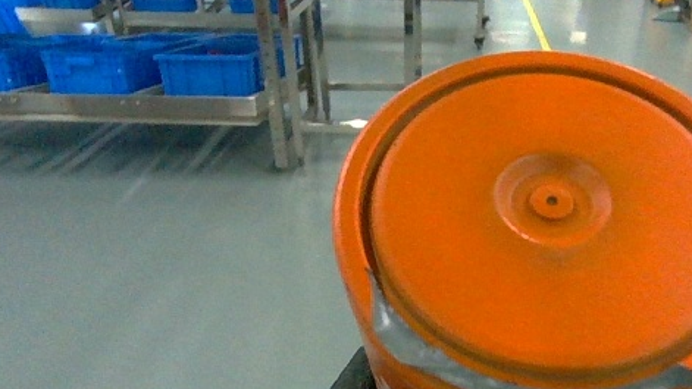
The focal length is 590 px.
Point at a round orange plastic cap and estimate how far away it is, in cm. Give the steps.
Location: (556, 228)
Endpoints: (539, 380), (568, 70)
Apparent size = √((568 - 539)² + (380 - 70)²) = 311 px
True size ≈ 3.5 cm
Depth = focal length × true size / apparent size = 590 × 3.5 / 311 = 6.6 cm
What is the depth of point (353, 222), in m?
0.065
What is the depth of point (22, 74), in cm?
221.9
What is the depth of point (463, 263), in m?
0.064
